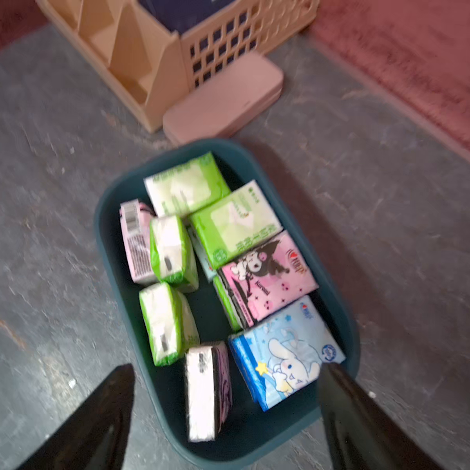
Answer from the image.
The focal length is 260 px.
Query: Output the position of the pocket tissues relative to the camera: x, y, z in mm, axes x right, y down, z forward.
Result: (12, 8, 239)
